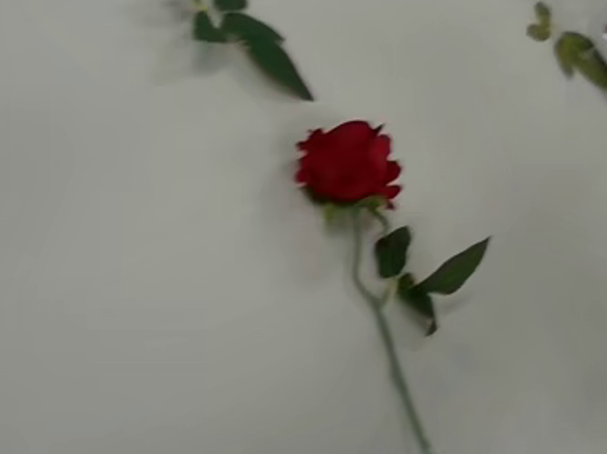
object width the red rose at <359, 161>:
0.079 m
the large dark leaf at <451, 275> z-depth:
0.511 m
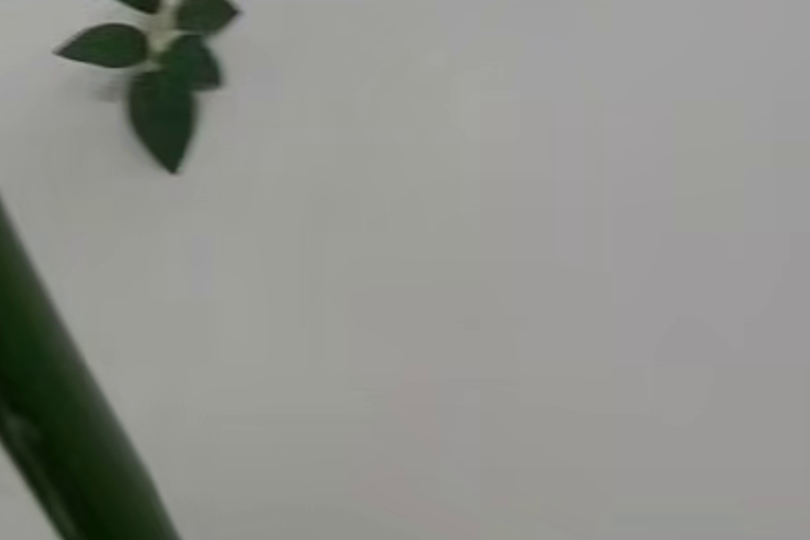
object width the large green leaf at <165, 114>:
0.037 m
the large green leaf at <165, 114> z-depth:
0.494 m
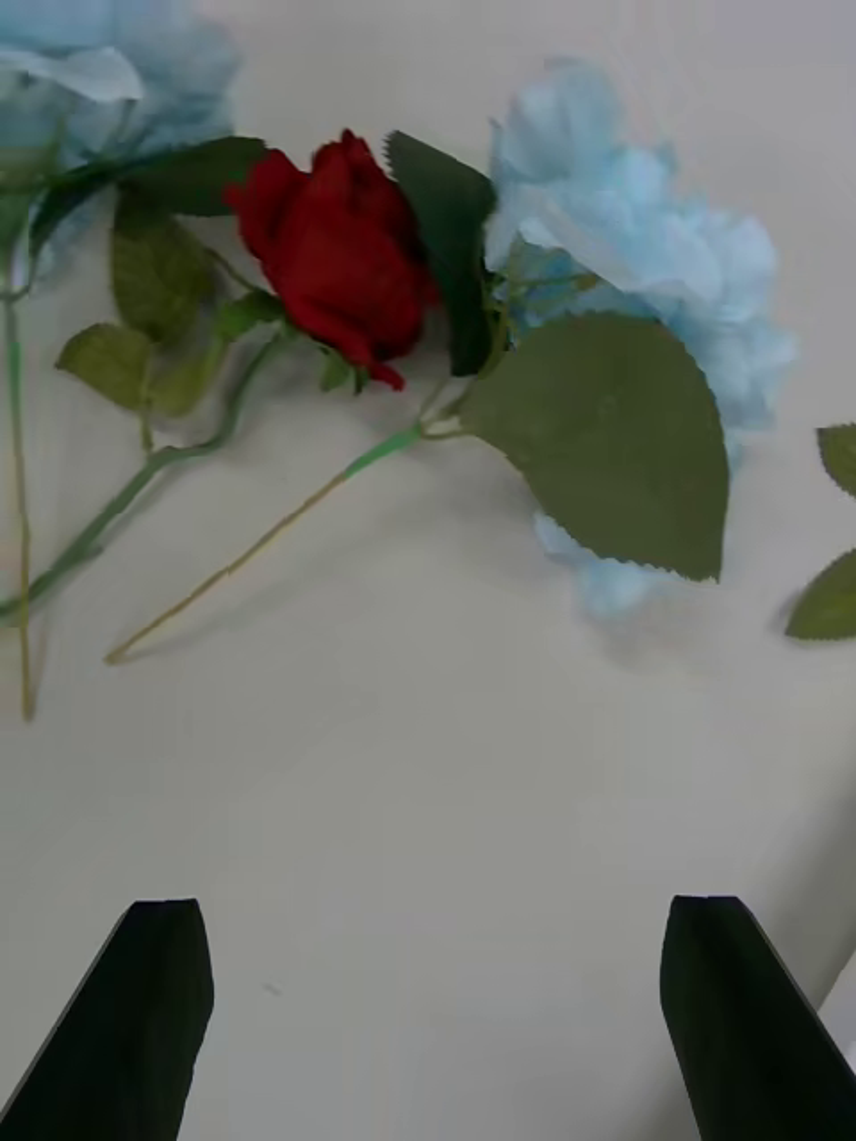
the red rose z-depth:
0.231 m
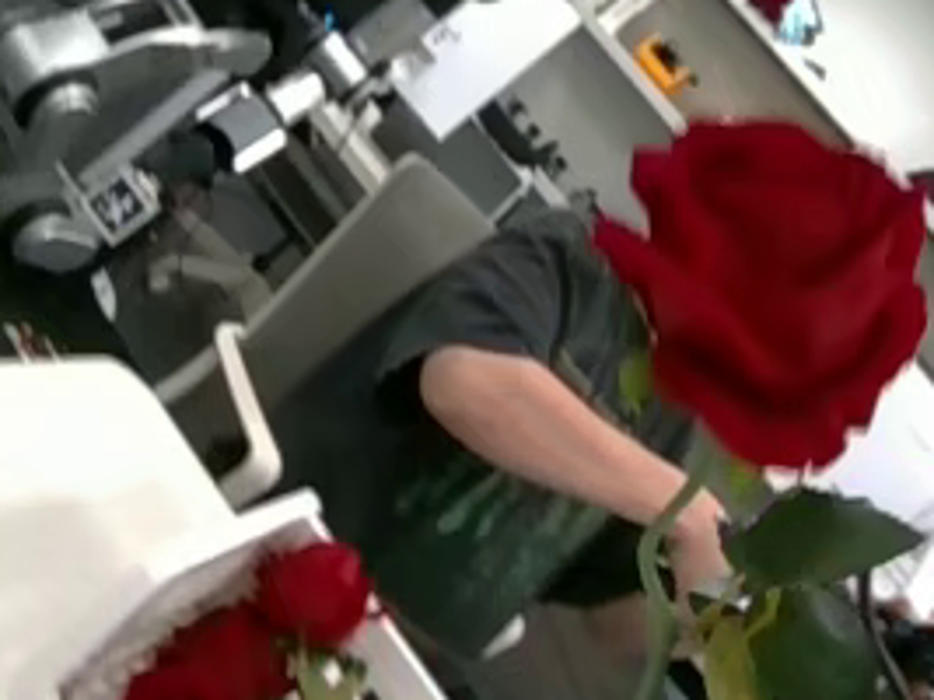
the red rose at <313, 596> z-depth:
0.826 m
